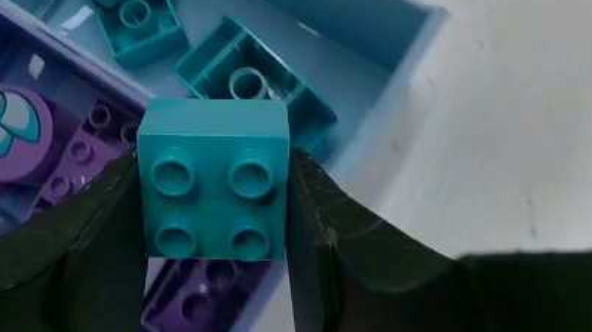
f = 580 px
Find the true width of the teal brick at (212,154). 3.0 centimeters
